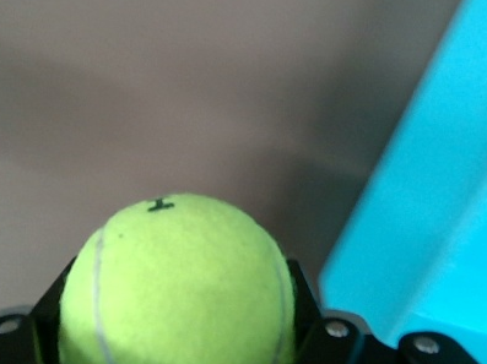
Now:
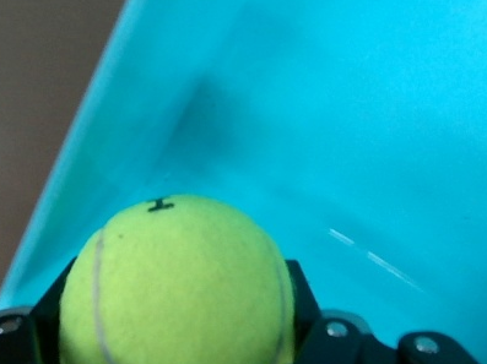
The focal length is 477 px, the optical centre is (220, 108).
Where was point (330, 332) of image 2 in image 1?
on the gripper
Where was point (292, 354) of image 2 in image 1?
on the gripper
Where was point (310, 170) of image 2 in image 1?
[460, 248]
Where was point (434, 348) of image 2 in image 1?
on the gripper
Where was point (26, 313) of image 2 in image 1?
on the gripper
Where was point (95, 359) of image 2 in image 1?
moved
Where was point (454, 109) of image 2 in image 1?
out of view
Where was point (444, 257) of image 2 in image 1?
out of view
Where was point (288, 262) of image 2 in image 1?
on the gripper
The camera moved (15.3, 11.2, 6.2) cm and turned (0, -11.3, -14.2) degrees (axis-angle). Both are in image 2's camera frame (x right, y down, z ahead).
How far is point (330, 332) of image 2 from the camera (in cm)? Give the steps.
In image 1: it moves with the camera, so can't triangulate
Estimated depth ≈ 11.1 cm
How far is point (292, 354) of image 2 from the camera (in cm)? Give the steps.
In image 1: it moves with the camera, so can't triangulate
Estimated depth ≈ 11.4 cm
